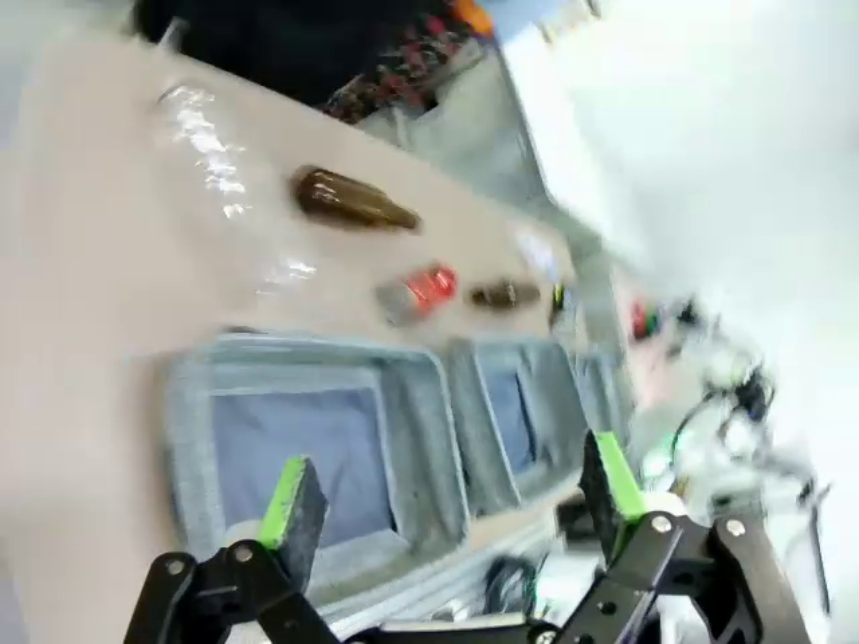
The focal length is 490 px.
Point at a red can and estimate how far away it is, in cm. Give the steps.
Location: (410, 298)
Opposite edges: (412, 274), (428, 312)
Span in the image = √((428 − 412)² + (312 − 274)²) = 41 px
Real span ≈ 5.3 cm
Distance = focal length × real span ÷ span in the image = 490 × 5.3 ÷ 41 = 63.3 cm
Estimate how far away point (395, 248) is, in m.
0.65
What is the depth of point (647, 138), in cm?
245.4
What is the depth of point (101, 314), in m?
0.33
